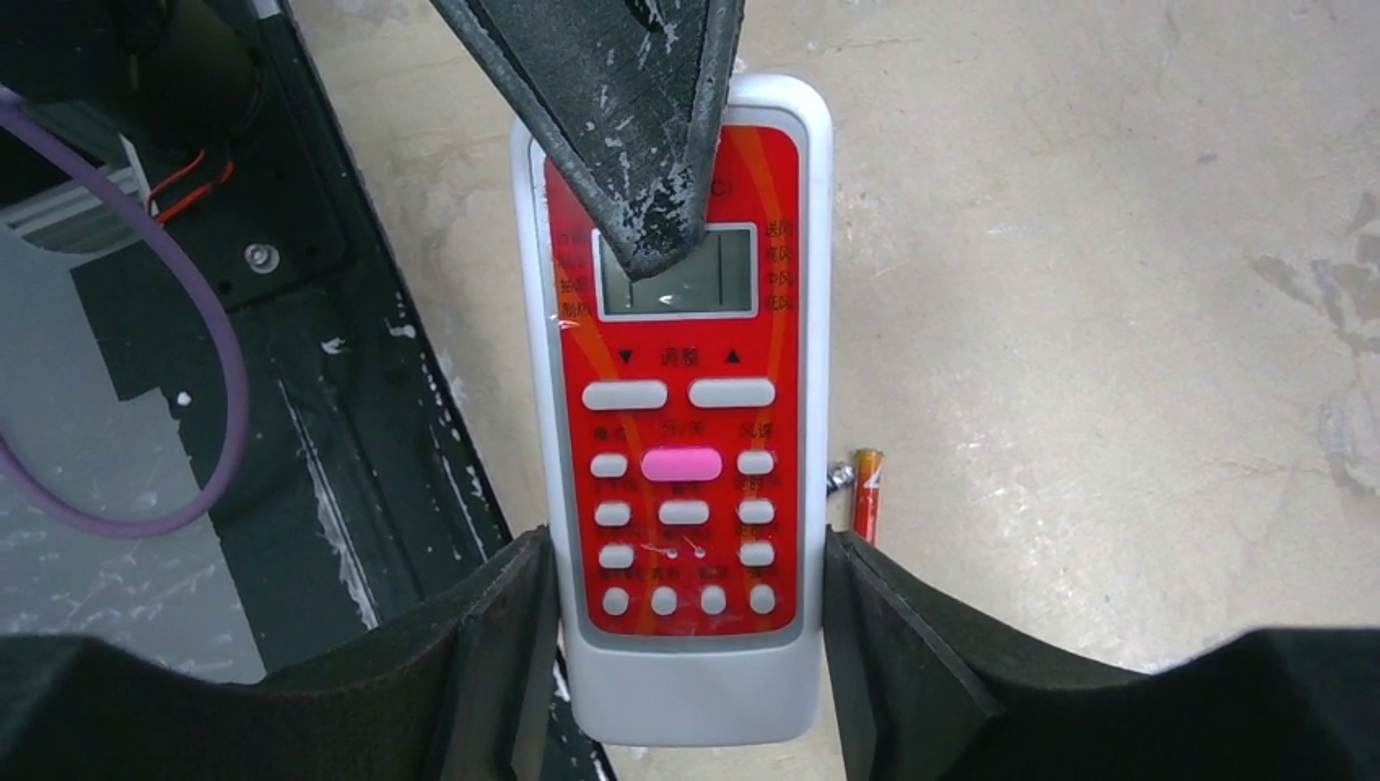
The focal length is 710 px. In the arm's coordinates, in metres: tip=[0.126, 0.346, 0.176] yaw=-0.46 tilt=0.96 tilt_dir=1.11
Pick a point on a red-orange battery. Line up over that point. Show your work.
Red-orange battery: at (869, 456)
Spot straight below the gripper: (694, 525)
Offset right in the picture ≈ 0.074 m
Offset up in the picture ≈ 0.026 m
Picture right, in the arm's axes = (cos(yaw), sin(yaw)) = (cos(-0.46), sin(-0.46)) = (0.896, -0.444)
Picture up, in the arm's axes = (-sin(yaw), cos(yaw)) = (0.444, 0.896)
Move = offset right × picture right + offset up × picture up = 0.074 × (0.896, -0.444) + 0.026 × (0.444, 0.896) = (0.078, -0.010) m
Target = tip + move = (0.126, 0.346) + (0.078, -0.010) = (0.204, 0.336) m
Distance to move = √(0.078² + (-0.010)²) = 0.079 m
Lined up before moving (within 0.02 m)? 0.079 ≥ 0.02, so no
